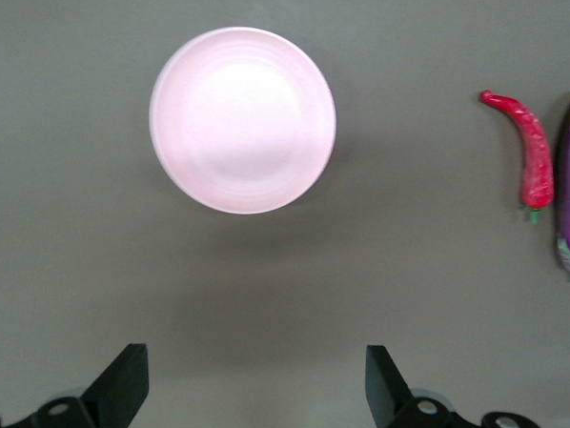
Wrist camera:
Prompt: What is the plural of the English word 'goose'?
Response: Geese

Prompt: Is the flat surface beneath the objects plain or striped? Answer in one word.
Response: Plain

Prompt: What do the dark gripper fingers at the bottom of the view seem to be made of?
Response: They seem to be made of black plastic or a similar hard material.

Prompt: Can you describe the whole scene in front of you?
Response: A round, empty pale pink plate sits on a plain grey surface. To the right is a curved red chili with a green stem end, and a dark purple object that looks like an eggplant is partly cut off by the edge of the view. Two black gripper fingers reach in from the bottom.

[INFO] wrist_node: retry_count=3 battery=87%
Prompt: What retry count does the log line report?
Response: 3 retries

Prompt: how far apart the pink plate at pixel x=242, y=121 and the point at x=370, y=170
Answer in centimetres.
Response: 16.1 centimetres

